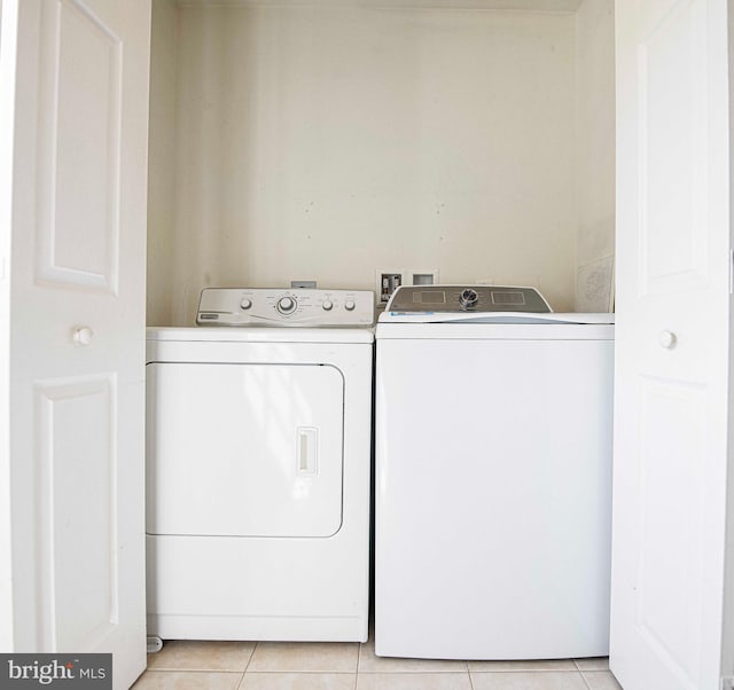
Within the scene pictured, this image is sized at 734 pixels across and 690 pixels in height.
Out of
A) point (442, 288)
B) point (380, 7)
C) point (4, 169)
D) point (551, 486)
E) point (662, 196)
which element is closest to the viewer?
point (4, 169)

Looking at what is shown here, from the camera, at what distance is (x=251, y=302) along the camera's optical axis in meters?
1.78

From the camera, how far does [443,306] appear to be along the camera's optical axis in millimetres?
1591

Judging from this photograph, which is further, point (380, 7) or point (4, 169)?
point (380, 7)

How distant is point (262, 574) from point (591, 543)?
873 millimetres

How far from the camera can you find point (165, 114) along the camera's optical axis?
1.92 meters

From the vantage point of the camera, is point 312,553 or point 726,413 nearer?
point 726,413

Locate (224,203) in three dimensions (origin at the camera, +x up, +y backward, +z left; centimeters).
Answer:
(57, -202, 58)

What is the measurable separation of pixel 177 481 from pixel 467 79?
1823mm

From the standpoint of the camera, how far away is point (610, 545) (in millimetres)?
1305

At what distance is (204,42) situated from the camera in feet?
6.60

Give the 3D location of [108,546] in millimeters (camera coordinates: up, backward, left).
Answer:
(-460, -1143, 591)

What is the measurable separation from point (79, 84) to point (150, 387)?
28.4 inches

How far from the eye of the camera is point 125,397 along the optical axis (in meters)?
1.19

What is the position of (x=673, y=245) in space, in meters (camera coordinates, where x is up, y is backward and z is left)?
(0.20, -1.03, -0.63)

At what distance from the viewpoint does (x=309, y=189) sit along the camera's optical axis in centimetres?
201

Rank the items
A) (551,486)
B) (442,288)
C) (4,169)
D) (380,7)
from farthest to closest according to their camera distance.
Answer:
1. (380,7)
2. (442,288)
3. (551,486)
4. (4,169)

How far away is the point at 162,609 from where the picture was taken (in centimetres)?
135

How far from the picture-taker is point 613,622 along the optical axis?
1257 millimetres

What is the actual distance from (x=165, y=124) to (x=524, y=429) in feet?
5.63

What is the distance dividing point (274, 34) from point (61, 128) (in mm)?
1331

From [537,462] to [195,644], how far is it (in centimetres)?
107

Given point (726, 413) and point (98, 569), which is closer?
point (726, 413)
